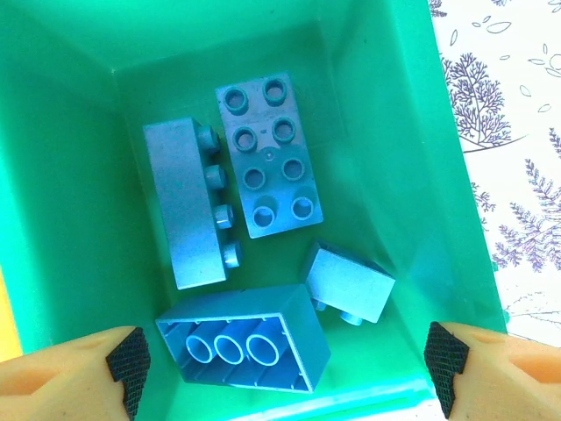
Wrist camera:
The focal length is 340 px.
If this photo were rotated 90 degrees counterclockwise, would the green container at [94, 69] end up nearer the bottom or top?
Bottom
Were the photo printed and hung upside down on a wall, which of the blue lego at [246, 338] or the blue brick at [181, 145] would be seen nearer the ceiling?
The blue lego
